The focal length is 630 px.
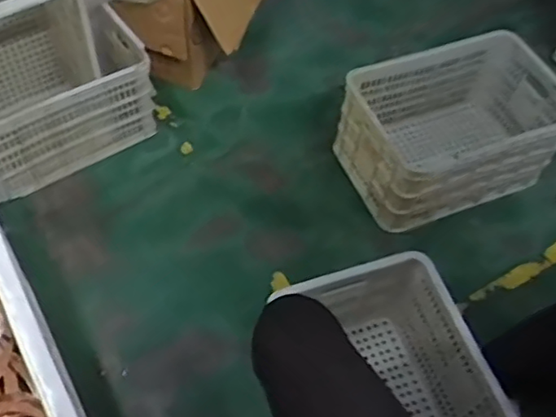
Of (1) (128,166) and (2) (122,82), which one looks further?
(1) (128,166)

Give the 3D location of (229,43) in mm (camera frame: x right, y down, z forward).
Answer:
(-160, -538, 2042)

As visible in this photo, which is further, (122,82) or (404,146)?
(404,146)

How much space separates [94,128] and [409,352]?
999 mm

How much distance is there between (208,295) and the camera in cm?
147.0

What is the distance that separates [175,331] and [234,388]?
0.18 meters

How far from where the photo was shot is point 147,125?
5.882ft

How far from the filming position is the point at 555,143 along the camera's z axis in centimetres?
166.9

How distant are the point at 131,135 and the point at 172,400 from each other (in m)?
0.77

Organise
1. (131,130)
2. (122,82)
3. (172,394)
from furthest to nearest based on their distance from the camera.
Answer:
(131,130)
(122,82)
(172,394)

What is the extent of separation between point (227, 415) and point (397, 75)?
0.98m

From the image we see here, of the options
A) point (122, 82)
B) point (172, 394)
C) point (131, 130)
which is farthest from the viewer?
point (131, 130)

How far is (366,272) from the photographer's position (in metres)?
1.33

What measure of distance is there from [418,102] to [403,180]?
347 millimetres

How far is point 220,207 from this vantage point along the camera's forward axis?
5.253 ft

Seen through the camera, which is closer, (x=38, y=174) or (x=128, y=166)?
(x=38, y=174)

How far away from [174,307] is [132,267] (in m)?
0.13

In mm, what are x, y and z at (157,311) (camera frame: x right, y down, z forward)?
(-275, 235, 1422)

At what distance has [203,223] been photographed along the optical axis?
1.57m

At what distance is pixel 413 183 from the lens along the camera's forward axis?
1599 mm

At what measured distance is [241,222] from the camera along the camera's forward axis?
1.61 m

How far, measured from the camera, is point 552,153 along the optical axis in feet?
5.58

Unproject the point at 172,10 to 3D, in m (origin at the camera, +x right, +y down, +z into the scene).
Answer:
(-0.283, -0.531, 1.676)
